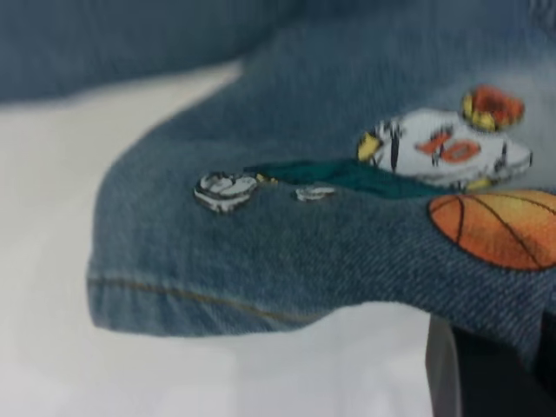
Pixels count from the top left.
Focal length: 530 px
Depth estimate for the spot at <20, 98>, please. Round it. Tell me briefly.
Estimated at 0.30 m.
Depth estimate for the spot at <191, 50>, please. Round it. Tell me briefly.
Estimated at 0.30 m.
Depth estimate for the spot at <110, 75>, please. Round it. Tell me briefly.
Estimated at 0.30 m.
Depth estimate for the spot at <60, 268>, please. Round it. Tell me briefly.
Estimated at 0.31 m.
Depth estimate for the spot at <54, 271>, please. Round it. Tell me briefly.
Estimated at 0.31 m.
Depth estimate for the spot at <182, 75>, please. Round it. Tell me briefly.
Estimated at 0.31 m.
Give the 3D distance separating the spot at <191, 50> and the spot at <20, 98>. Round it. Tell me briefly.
~0.10 m
